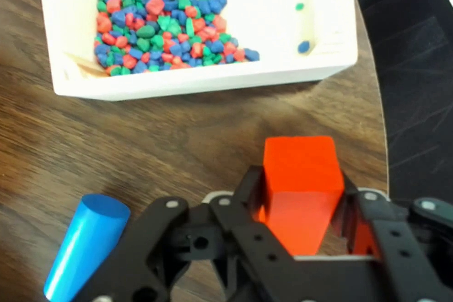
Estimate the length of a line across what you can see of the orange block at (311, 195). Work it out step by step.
True span ≈ 3.1 cm
Opposite edges: (265, 189), (340, 199)
Apparent span = √((340 - 265)² + (199 - 189)²) = 76 px
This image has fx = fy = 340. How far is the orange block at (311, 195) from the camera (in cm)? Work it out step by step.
Distance from the camera = focal length · true span / apparent span = 340 · 3.1 / 76 = 13.9 cm
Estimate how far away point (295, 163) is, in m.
0.146
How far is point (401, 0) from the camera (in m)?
1.192
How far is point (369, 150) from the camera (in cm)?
20.4
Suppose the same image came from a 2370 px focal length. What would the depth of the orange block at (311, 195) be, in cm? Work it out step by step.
Distance from the camera = focal length · true span / apparent span = 2370 · 3.1 / 76 = 96.7 cm
